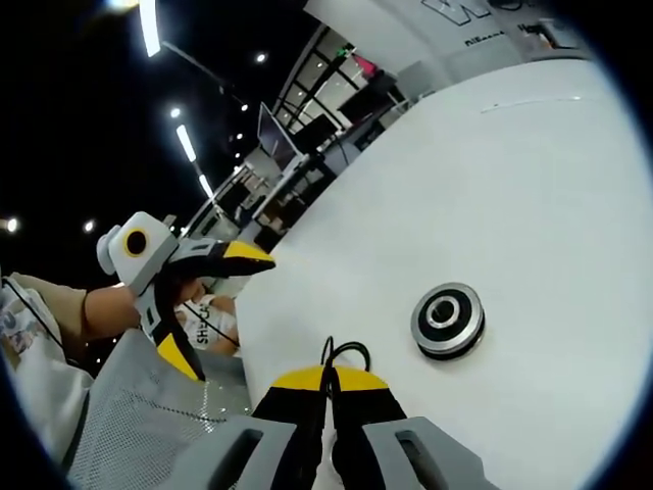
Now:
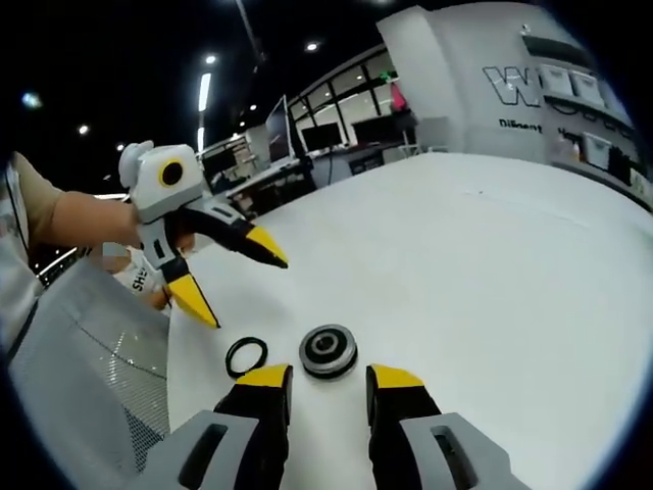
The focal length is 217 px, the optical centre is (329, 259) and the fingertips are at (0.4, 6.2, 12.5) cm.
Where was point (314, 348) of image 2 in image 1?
[430, 321]
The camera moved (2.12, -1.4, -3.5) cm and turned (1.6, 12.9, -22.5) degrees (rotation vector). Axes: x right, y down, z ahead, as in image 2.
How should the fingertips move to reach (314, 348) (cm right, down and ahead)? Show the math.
Same point in image 1: (430, 321)
Lens distortion: too large to triangulate
Estimated depth ~ 14.5 cm
Right of the camera ~ -1.0 cm
Down from the camera ~ 6.3 cm
Offset = (right, down, depth) - fingertips = (-1.0, 6.3, 14.5) - (0.4, 6.2, 12.5) = (-1.4, 0.1, 2.0) cm
Between the fingers? no
